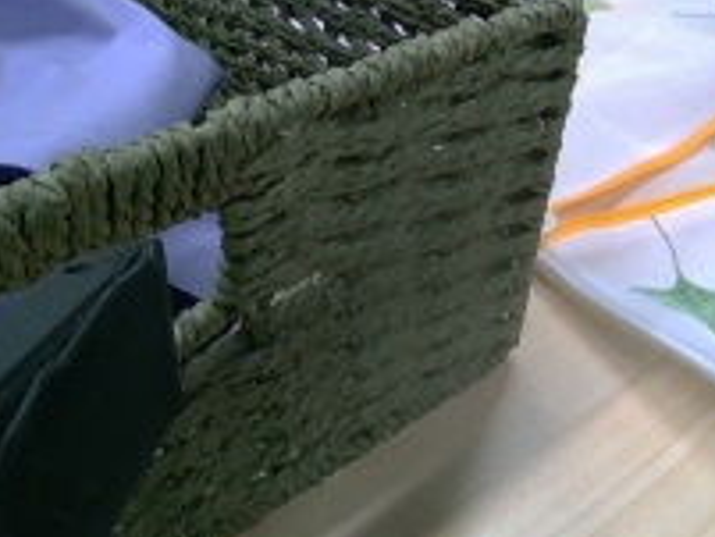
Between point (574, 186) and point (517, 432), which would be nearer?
point (517, 432)

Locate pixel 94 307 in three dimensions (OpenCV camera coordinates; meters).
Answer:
(-0.026, 0.004, 0.081)

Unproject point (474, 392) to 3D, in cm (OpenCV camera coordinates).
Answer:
(3.5, 3.6, 22.7)

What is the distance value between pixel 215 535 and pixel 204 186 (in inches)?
3.98

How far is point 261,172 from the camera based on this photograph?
0.419 feet

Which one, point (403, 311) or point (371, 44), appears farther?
point (371, 44)

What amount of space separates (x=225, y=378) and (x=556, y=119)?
3.64 inches

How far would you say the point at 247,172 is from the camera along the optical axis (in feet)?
0.412

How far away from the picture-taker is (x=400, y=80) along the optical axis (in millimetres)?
133

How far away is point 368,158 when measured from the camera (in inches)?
5.69

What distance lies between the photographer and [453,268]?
0.609ft

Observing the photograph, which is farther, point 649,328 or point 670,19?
point 670,19

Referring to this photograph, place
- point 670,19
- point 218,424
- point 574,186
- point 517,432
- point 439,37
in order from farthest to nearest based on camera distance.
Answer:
1. point 670,19
2. point 574,186
3. point 517,432
4. point 218,424
5. point 439,37

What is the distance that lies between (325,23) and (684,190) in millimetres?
155

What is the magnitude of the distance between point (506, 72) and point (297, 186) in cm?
5.0

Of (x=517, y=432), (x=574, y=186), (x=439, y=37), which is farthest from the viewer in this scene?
(x=574, y=186)

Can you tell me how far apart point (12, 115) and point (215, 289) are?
8.0cm

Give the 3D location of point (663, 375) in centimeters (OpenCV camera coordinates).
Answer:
(9.5, 3.3, 23.2)

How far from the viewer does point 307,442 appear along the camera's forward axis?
19.2 cm

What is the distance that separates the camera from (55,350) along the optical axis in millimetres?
74

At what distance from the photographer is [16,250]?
0.109m

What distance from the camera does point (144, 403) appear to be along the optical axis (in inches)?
3.58

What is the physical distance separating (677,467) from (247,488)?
0.117 meters
